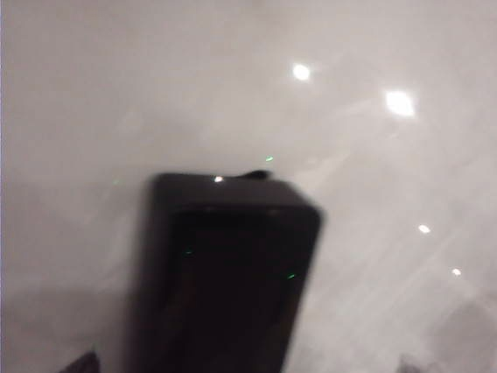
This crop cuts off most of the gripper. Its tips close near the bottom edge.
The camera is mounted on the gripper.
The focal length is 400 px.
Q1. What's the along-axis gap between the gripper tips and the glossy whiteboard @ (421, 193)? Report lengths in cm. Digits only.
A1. 9.3

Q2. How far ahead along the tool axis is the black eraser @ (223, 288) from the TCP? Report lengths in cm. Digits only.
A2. 2.7

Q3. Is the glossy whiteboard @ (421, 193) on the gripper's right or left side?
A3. right

